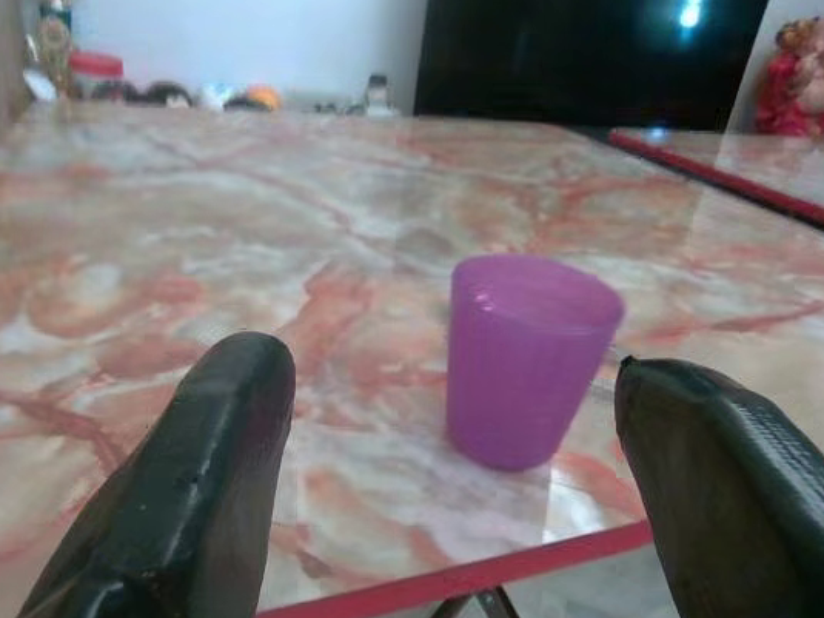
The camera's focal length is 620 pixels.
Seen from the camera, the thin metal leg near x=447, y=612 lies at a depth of 27 in.
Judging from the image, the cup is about 4 in long.
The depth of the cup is 9 in.
